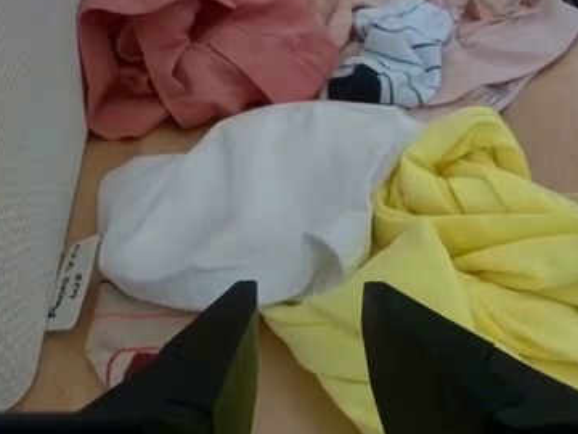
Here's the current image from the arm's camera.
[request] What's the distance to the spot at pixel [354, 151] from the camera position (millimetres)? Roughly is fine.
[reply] 295 mm, roughly.
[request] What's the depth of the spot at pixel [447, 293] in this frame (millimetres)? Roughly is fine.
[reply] 195 mm.
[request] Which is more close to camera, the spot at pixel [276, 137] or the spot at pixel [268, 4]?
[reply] the spot at pixel [276, 137]
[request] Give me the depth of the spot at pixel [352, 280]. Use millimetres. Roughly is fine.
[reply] I'd estimate 222 mm.
